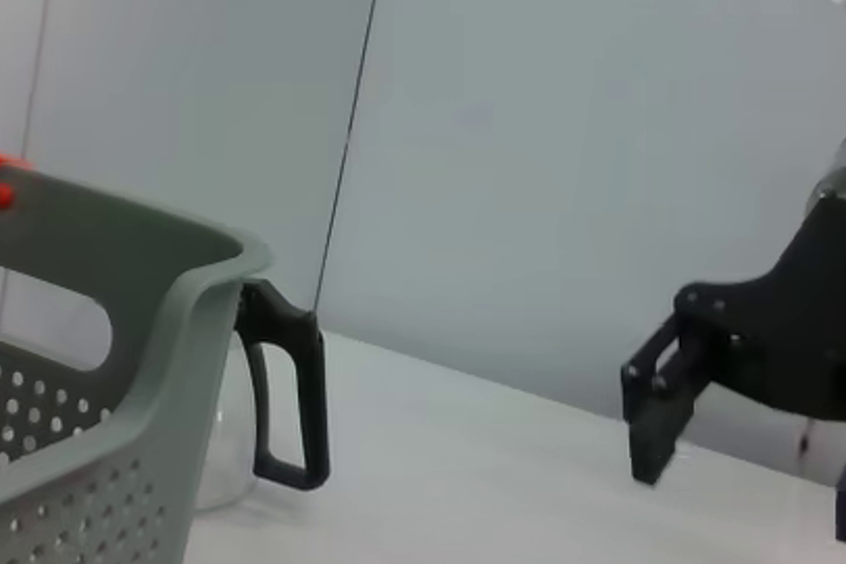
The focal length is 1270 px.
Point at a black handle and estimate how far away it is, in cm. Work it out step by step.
Position in the image: (269, 321)
Edges: (272, 285), (299, 487)
Span in pixels = sqrt((299 - 272)**2 + (487 - 285)**2) = 204 px
True span ~ 10.8 cm
Distance from the camera = focal length * true span / span in pixels = 1270 * 10.8 / 204 = 67.2 cm
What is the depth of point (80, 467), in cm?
30.0
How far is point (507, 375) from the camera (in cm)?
101.6
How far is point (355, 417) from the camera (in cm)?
84.3
